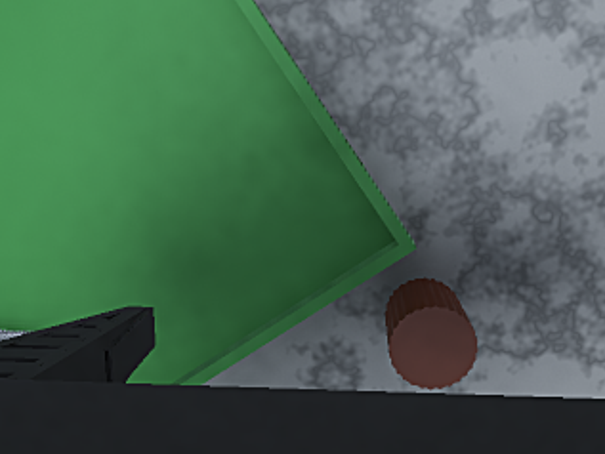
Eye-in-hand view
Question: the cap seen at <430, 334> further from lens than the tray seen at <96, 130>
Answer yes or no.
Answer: No.

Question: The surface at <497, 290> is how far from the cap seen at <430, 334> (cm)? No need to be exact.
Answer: 4

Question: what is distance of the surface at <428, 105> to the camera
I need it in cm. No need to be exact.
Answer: 17

